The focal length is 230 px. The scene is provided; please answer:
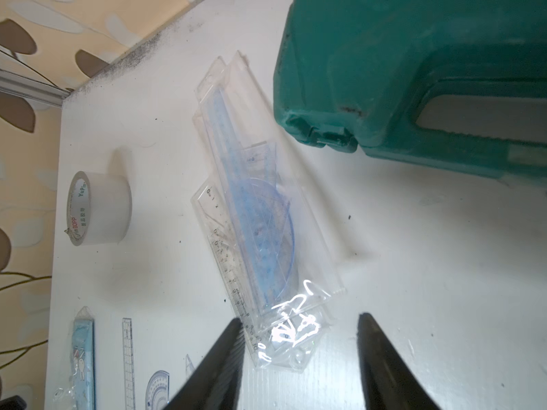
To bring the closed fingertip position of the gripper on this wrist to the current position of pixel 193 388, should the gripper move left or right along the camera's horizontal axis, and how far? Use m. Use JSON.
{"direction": "left", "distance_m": 0.032}

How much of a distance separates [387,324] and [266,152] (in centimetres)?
14.5

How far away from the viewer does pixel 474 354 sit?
0.369ft

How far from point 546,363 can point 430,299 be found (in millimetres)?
51

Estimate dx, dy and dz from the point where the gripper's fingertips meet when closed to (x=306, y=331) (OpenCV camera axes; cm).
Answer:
(1.5, 3.9, 7.5)

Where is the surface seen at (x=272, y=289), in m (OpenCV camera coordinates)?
(0.001, 0.063, 0.188)

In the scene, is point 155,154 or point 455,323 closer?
point 455,323

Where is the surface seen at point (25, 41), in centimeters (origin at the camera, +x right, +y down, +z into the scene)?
(-41.7, -25.9, 43.0)

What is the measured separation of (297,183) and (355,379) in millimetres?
130

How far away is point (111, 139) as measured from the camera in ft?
1.325

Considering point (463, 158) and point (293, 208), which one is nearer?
point (463, 158)

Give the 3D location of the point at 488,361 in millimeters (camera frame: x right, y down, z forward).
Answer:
(111, 76, 109)

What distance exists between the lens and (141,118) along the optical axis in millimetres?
342

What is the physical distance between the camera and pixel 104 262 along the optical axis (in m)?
0.396

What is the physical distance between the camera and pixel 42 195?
0.605 meters

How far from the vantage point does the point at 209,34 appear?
0.818 ft

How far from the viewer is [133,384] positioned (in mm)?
319

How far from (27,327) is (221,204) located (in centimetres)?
67.4

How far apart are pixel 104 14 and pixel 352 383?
500 millimetres

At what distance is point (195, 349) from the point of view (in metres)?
0.243

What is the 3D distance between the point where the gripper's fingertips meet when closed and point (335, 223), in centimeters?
8.0

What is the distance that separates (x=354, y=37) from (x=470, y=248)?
117mm

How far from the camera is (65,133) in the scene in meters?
0.563

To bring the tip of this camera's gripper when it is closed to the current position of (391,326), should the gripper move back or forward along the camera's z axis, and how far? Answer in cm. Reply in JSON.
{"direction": "forward", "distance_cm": 4.1}

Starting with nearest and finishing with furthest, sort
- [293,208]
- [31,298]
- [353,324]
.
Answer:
[353,324]
[293,208]
[31,298]

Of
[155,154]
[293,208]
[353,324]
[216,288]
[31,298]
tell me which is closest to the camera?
[353,324]

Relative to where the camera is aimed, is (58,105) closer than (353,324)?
No
